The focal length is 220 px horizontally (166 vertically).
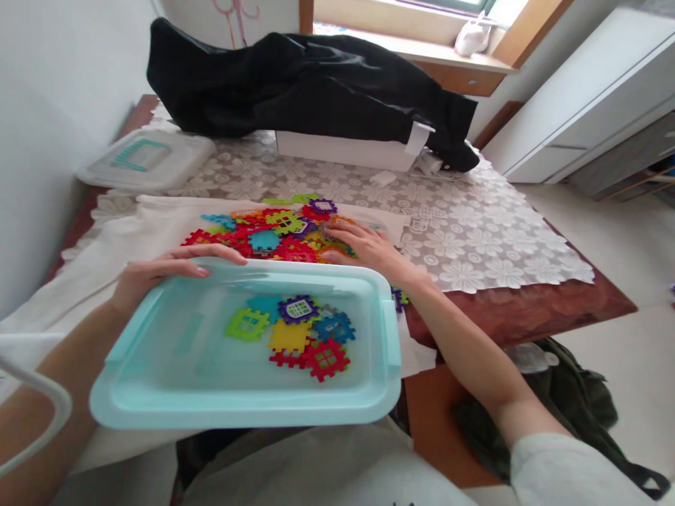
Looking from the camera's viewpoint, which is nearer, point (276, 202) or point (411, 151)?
point (276, 202)

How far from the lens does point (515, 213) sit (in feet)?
1.863

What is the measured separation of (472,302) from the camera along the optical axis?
40.3cm

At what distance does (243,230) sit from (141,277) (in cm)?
17.2

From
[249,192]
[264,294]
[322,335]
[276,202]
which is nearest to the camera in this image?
[322,335]

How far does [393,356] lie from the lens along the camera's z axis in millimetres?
213

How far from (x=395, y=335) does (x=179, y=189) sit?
0.503 m

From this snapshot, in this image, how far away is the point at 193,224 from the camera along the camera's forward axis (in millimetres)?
387

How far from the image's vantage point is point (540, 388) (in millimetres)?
497

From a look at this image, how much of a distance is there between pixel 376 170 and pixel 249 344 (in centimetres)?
57.3

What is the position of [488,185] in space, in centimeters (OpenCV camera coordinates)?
(43.9, -26.2, 62.7)

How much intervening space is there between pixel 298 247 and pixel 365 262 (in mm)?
117

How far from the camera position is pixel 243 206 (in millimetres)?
412

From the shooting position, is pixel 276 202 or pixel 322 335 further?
pixel 276 202

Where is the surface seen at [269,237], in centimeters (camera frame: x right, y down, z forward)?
(-11.1, -3.4, 36.9)

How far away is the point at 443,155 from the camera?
1.753 ft

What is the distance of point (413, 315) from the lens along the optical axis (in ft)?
1.209

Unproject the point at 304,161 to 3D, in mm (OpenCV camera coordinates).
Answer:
(-83, -306, 557)

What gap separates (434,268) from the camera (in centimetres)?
42.9

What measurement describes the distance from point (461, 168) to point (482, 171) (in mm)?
123

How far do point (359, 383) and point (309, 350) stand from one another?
79 mm

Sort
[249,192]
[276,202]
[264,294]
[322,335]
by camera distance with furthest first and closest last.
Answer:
[249,192] → [276,202] → [264,294] → [322,335]
